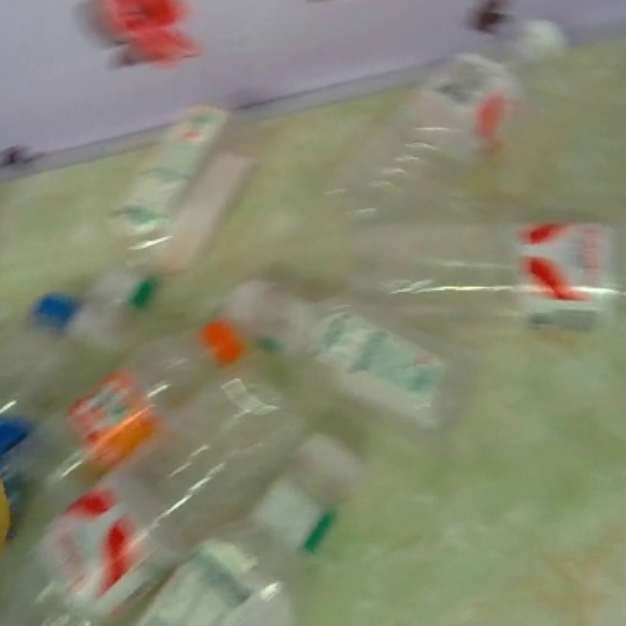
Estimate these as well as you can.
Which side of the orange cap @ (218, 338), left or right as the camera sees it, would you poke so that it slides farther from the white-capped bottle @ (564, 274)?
Right
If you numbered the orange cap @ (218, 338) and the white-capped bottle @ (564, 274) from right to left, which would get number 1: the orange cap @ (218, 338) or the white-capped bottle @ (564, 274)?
The white-capped bottle
